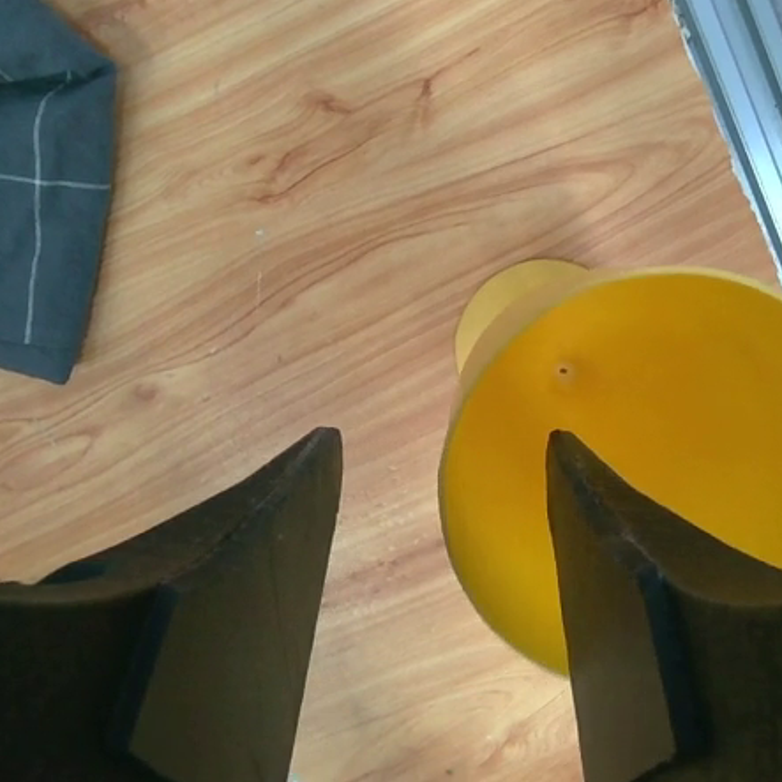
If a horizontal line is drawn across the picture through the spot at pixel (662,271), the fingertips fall below it.
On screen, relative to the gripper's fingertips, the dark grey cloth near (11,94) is higher.
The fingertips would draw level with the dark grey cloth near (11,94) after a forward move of 15.0 cm.
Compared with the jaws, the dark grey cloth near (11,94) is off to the left.
